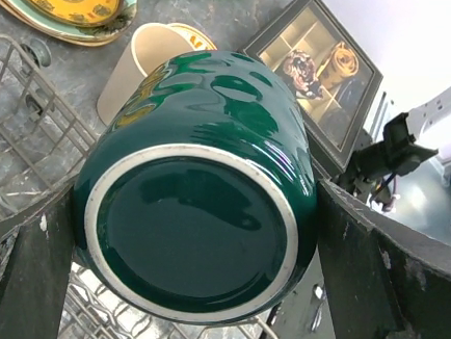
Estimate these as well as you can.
Q1. Which side of the image is free of the beige cup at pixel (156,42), right or left?
A1. Right

Q2. With only the camera's flash lighting them and equally reflective surfaces, which should I tell someone will look brighter, the dark green mug or the beige cup?
A2. The dark green mug

Q3. If the photo were mistakenly rotated 180 degrees and then flipped top-to-bottom, which side of centre would the beige cup be on, left or right?
A3. Right

